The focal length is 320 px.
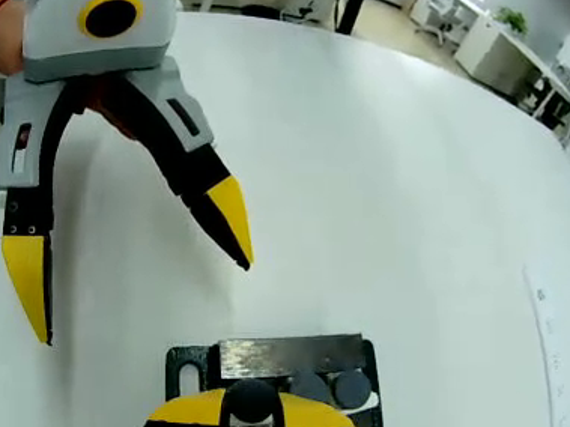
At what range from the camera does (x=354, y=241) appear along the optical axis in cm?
25.9

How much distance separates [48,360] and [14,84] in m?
0.166

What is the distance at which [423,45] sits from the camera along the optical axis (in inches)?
117.40

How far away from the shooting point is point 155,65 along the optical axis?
0.155 meters

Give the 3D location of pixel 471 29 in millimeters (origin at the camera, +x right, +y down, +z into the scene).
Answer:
(2307, -2233, 2891)

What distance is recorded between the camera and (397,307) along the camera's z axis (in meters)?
0.236

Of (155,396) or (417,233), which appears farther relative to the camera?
(417,233)

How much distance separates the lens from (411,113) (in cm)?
41.1

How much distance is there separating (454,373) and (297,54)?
1.402 ft

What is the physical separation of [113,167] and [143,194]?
41 mm

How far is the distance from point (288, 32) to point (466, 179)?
34.8 cm

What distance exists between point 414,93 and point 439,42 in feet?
12.725

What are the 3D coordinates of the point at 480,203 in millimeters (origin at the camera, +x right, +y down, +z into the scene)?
(248, -17, 349)

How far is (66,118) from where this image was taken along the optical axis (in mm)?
136

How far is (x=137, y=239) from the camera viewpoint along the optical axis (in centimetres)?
20.9

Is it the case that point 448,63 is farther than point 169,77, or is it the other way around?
point 448,63

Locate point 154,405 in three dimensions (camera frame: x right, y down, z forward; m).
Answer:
(-0.075, 0.114, 0.153)

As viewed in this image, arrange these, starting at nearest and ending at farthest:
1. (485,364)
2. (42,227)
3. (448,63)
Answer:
(42,227), (485,364), (448,63)

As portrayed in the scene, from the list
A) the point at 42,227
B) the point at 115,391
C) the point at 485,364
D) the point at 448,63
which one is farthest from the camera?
the point at 448,63

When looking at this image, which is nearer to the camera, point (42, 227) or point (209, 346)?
point (42, 227)

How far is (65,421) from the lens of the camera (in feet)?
0.418

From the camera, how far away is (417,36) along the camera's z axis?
3129 mm

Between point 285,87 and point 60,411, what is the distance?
37.7cm
